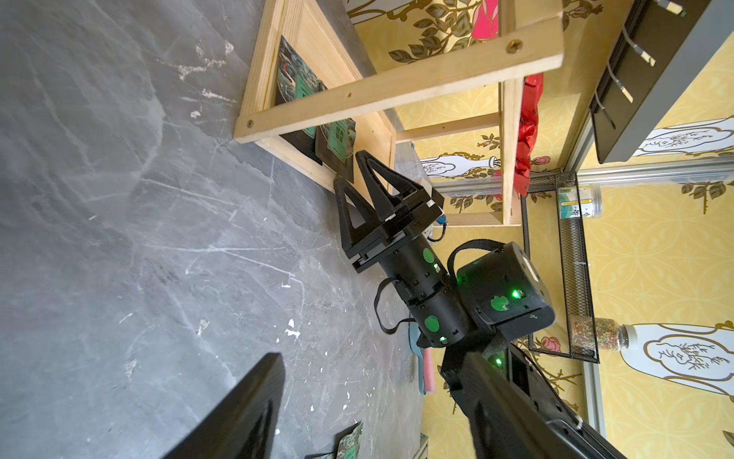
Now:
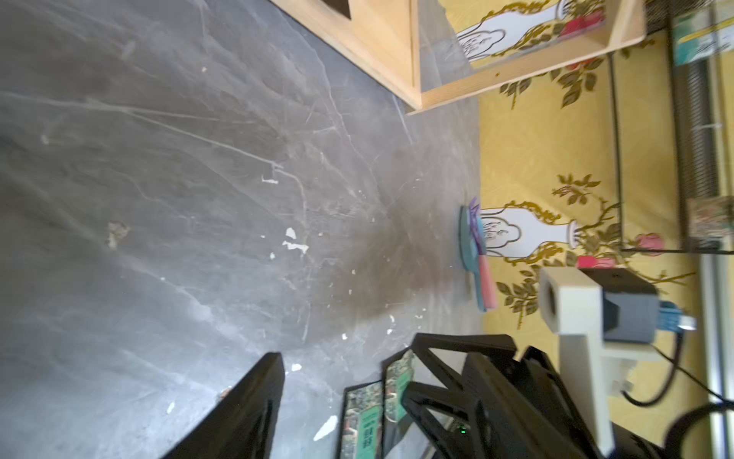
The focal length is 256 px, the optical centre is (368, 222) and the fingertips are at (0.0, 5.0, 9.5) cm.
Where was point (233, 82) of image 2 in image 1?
[278, 224]
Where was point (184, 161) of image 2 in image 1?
[244, 277]
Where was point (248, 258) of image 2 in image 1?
[263, 342]
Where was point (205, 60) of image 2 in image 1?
[266, 213]
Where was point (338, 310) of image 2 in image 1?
[311, 385]
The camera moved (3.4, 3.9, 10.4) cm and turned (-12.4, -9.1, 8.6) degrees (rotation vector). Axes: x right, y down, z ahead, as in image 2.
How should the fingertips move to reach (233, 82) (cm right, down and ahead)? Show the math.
Same point in image 1: (278, 224)
Lens distortion: small, but non-square pixels can throw off triangulation
Estimated depth ≈ 16.4 cm
Right of the camera ≈ -8.7 cm
Down from the camera ≈ -8.4 cm
Offset = (right, down, depth) − fingertips = (-8.7, -8.4, 16.4) − (0.0, 5.0, 9.5) = (-8.7, -13.4, 6.9) cm
Between the fingers? no
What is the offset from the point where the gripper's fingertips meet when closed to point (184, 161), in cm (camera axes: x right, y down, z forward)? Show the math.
Same point in image 1: (244, 277)
Lens distortion: small
Without the rotation = (244, 277) rotated by (12.4, 9.1, -8.6) degrees = (298, 233)
Disparity in x = 298 − 184 = 114 px
Pixels from centre = 298 − 368 = -70 px
Depth = (focal length × move right − pixels from centre × move ahead) ÷ disparity = (256 × 3.4 − (-70) × 10.4) ÷ 114 = (870.4 − (-728)) ÷ 114 = 1598.4 ÷ 114 = 14.0 cm
Right of the camera ≈ -10.1 cm
Down from the camera ≈ -3.1 cm
Offset = (right, down, depth) − fingertips = (-10.1, -3.1, 14.0) − (0.0, 5.0, 9.5) = (-10.1, -8.1, 4.5) cm
Between the fingers? no
